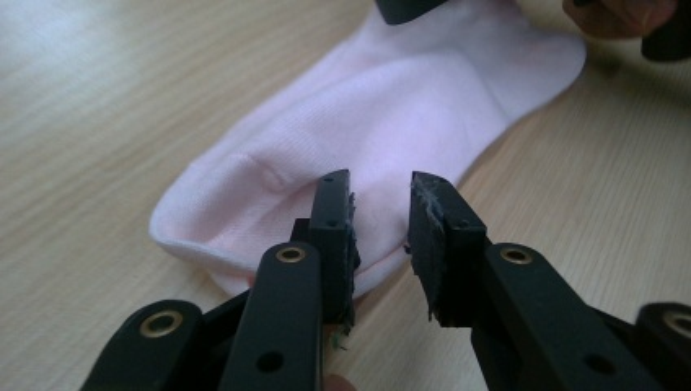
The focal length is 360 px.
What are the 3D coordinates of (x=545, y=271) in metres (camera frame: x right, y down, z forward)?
(0.037, 0.014, 0.065)

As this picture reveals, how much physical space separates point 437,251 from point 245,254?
49 millimetres

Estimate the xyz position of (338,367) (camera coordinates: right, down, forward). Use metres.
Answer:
(-0.002, 0.048, 0.099)

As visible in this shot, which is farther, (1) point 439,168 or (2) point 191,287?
(1) point 439,168

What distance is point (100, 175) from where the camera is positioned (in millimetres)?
112

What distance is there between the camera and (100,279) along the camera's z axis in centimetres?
9.8

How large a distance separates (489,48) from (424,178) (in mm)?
114

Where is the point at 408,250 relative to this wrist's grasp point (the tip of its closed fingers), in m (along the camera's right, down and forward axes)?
(0.008, 0.014, -0.009)

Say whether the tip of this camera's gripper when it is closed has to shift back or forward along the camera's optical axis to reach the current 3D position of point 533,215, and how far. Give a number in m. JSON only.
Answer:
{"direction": "forward", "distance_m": 0.025}

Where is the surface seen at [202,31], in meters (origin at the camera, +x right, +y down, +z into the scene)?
(-0.061, -0.070, 0.150)

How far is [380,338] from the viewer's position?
0.105m

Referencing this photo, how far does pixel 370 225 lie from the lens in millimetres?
101

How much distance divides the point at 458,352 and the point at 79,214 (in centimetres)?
12.1

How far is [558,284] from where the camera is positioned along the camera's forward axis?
0.203ft

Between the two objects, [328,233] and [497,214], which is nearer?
[328,233]

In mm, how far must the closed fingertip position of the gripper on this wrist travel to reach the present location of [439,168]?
27

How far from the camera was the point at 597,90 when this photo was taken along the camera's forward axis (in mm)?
184

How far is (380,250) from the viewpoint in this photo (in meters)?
0.100

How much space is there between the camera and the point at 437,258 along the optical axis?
0.077 m

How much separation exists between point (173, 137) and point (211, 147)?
13 mm

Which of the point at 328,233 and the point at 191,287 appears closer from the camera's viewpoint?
the point at 328,233

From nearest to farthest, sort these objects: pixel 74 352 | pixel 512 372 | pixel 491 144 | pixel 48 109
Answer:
pixel 512 372, pixel 74 352, pixel 48 109, pixel 491 144

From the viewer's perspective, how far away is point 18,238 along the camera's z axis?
9.9 centimetres

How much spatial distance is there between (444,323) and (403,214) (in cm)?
3.6

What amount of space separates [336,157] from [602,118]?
0.151 m

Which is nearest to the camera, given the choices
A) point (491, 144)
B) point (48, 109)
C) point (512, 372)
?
point (512, 372)

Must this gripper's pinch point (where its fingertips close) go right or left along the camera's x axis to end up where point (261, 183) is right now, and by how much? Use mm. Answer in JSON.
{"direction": "left", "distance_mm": 32}
